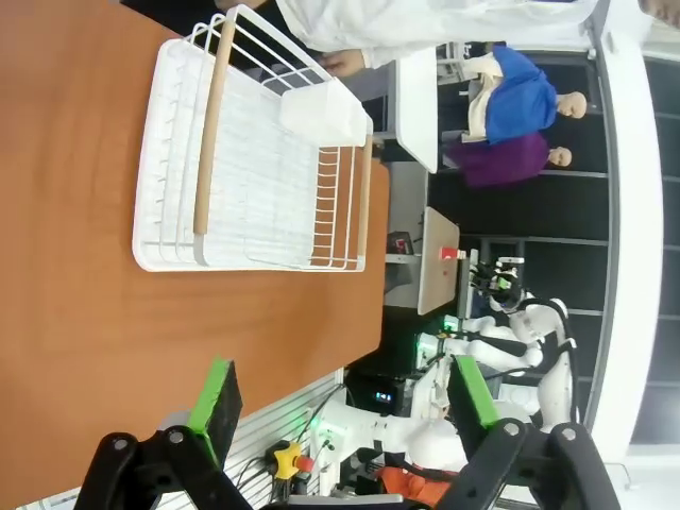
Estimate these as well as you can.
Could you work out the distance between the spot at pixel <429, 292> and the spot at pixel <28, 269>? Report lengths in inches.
Estimated: 81.1 inches.

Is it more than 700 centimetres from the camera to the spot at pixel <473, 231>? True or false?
False

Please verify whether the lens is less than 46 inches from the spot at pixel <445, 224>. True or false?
False

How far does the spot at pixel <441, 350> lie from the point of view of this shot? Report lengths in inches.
The spot at pixel <441, 350> sits about 83.6 inches away.

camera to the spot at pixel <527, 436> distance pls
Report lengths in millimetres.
Maybe 109 millimetres.

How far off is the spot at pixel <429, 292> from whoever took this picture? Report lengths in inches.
Its depth is about 85.6 inches.

